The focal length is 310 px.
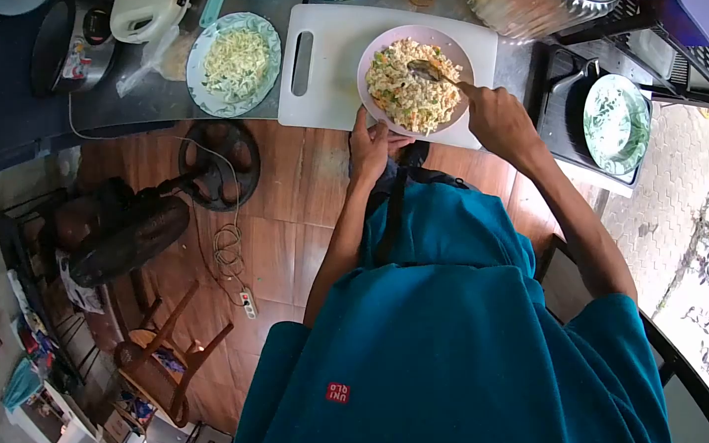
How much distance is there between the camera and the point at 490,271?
0.340m

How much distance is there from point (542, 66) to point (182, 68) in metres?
0.740

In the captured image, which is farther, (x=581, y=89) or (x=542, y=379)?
(x=581, y=89)

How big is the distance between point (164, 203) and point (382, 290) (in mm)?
849

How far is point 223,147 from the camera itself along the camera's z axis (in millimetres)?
1360

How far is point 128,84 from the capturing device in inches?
17.28

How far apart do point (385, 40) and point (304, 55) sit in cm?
15.5

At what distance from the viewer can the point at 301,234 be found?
1505 millimetres

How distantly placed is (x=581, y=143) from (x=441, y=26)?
1.174 feet

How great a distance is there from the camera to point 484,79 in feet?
1.591

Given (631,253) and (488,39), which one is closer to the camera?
(488,39)

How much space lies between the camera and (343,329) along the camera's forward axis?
1.004ft

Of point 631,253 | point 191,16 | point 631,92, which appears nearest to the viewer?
point 631,92

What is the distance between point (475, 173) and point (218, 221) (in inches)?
52.44

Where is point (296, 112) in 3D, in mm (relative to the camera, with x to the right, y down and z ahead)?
(-112, -206, 546)

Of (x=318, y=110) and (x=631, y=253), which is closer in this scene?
(x=318, y=110)

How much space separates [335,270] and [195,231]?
1449mm

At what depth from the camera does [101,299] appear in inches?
53.85

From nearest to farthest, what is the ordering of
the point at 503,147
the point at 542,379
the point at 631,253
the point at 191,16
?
the point at 542,379 → the point at 503,147 → the point at 191,16 → the point at 631,253

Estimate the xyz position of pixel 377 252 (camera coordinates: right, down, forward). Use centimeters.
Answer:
(3.4, 4.6, 44.8)

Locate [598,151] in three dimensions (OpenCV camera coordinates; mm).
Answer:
(499, -150, 466)

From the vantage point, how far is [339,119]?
54.9 centimetres

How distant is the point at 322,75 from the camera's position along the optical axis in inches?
20.64
